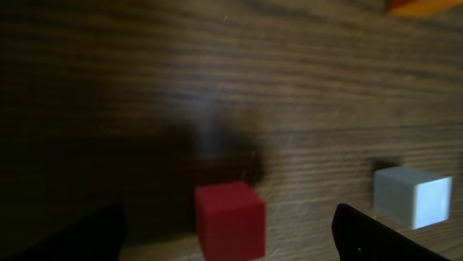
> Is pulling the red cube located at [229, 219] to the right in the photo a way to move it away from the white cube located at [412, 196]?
no
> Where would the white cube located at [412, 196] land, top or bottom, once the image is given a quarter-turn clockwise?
bottom
